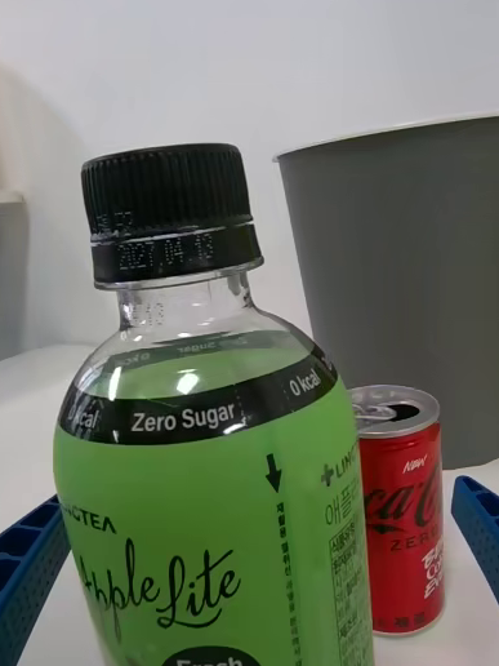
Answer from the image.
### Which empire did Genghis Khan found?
The Mongol Empire

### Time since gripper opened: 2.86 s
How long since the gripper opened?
The gripper opened 2.86 s ago.

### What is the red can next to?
The red can is next to the bottle of green drink.

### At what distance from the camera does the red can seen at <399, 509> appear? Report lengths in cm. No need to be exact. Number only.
20

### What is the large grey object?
A bin

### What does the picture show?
A bottle of green drink with a black cap stands in front of a small red soda can and a large grey bin on a white surface.

